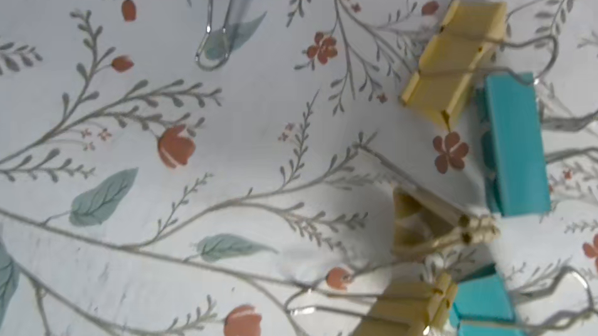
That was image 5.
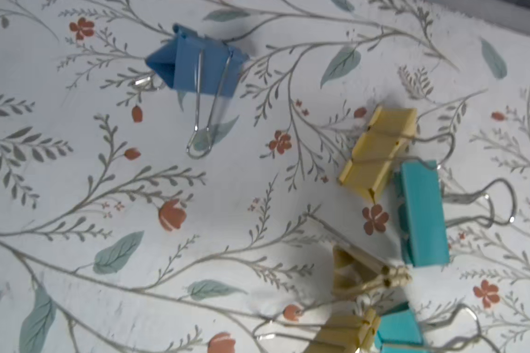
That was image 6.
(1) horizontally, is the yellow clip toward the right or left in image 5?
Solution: Right.
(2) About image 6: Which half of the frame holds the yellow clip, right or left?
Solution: Right.
